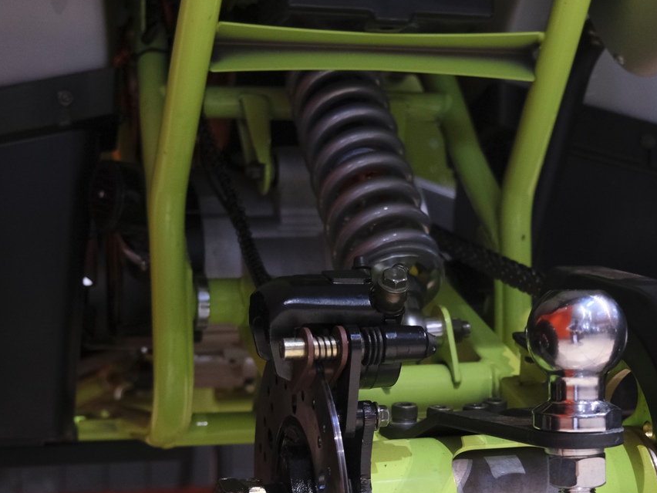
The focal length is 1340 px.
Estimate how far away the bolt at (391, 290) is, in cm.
66.7
